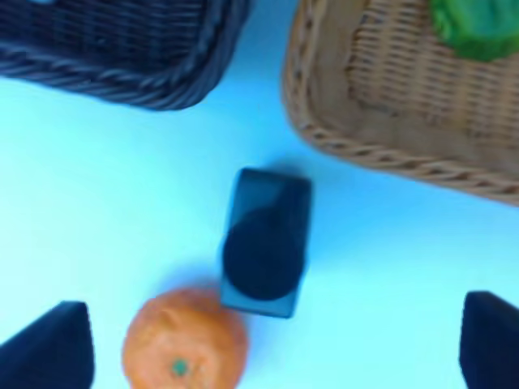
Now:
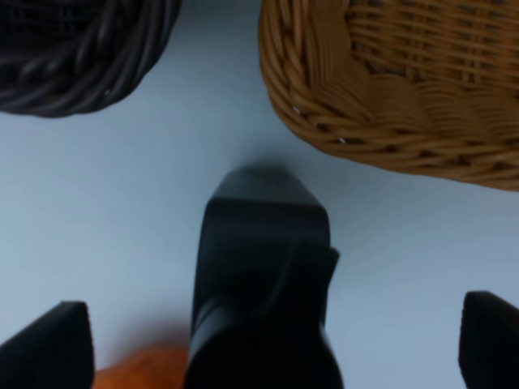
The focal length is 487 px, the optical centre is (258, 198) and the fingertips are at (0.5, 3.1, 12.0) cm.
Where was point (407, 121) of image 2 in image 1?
[378, 137]
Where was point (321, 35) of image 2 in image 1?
[322, 79]
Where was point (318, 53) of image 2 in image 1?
[320, 90]
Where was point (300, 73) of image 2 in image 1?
[305, 101]
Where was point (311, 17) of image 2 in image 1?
[316, 67]
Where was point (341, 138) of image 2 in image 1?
[331, 144]
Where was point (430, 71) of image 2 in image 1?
[404, 110]
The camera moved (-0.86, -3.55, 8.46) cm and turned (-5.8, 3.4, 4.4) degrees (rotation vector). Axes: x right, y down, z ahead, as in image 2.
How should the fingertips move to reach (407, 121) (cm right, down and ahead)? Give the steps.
In image 1: (378, 137)
Lens distortion: small
Without the rotation = (378, 137) rotated by (5.8, -3.4, -4.4) degrees = (343, 79)
Shift in x = 343 - 407 = -64 px
Pixels from centre = 343 - 258 = 85 px
Depth = (focal length × move right - pixels from centre × move ahead) / shift = (487 × (-0.86) - 85 × 8.46) / (-64) = (-418.82 - 719.1) / (-64) = -1137.92 / (-64) = 17.8 cm
Right of the camera = (x - centre x) × depth / focal length = (407 - 258) × 17.8 / 487 = 5.4 cm
Down from the camera = (y - centre y) × depth / focal length = (121 - 198) × 17.8 / 487 = -2.8 cm
From the fingertips = (right, down, depth) - fingertips = (5.4, -2.8, 17.8) - (0.5, 3.1, 12.0) = (4.9, -5.9, 5.8) cm
Would the fingertips close on that exact spot? no
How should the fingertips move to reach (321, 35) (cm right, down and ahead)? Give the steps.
In image 1: (322, 79)
Lens distortion: small
Without the rotation = (322, 79) rotated by (5.8, -3.4, -4.4) degrees = (283, 22)
Shift in x = 283 - 321 = -38 px
Pixels from centre = 283 - 258 = 25 px
Depth = (focal length × move right - pixels from centre × move ahead) / shift = (487 × (-0.86) - 25 × 8.46) / (-38) = (-418.82 - 211.5) / (-38) = -630.32 / (-38) = 16.6 cm
Right of the camera = (x - centre x) × depth / focal length = (321 - 258) × 16.6 / 487 = 2.1 cm
Down from the camera = (y - centre y) × depth / focal length = (35 - 198) × 16.6 / 487 = -5.6 cm
From the fingertips = (right, down, depth) - fingertips = (2.1, -5.6, 16.6) - (0.5, 3.1, 12.0) = (1.6, -8.7, 4.6) cm
Would the fingertips close on that exact spot? no
